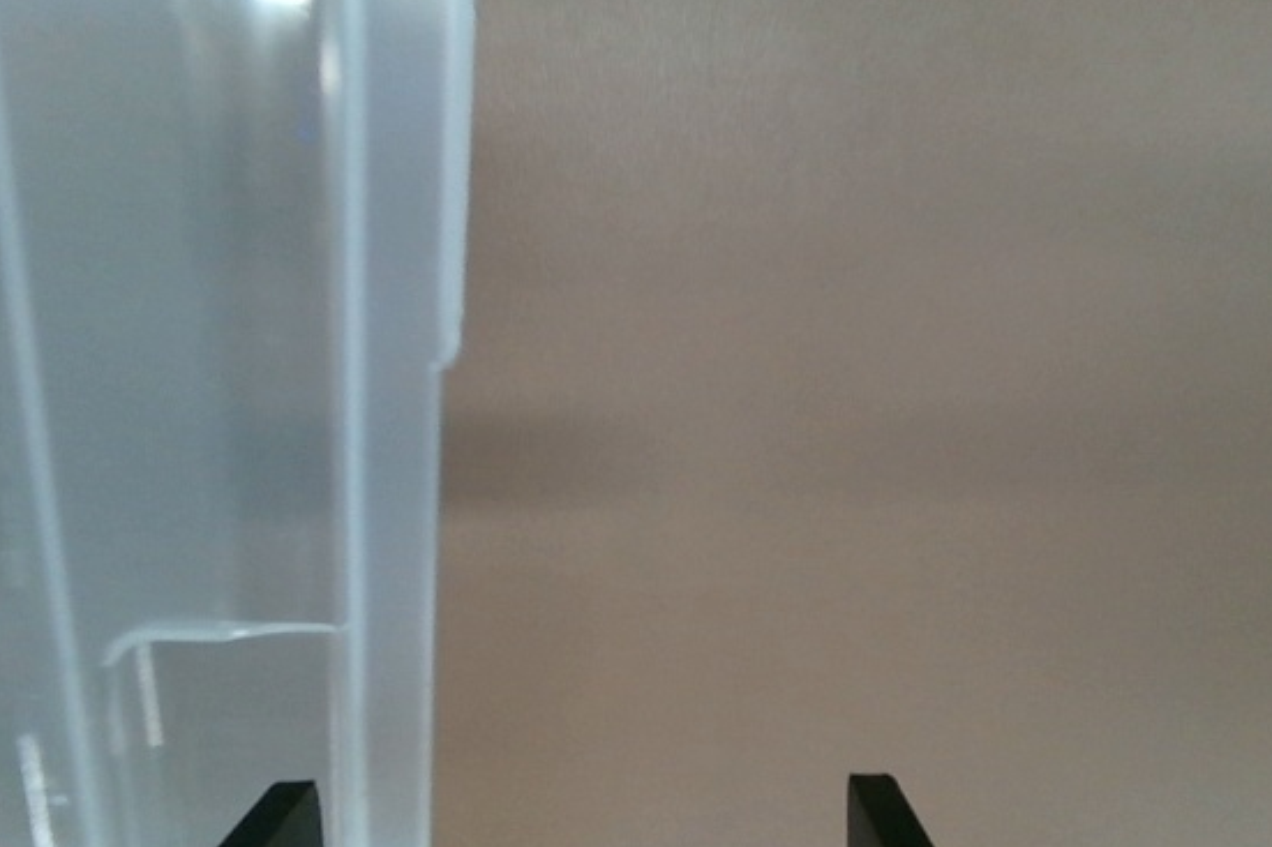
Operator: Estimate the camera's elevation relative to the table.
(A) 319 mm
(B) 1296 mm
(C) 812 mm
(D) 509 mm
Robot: A
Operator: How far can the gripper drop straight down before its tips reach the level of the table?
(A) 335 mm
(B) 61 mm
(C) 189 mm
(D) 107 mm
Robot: C
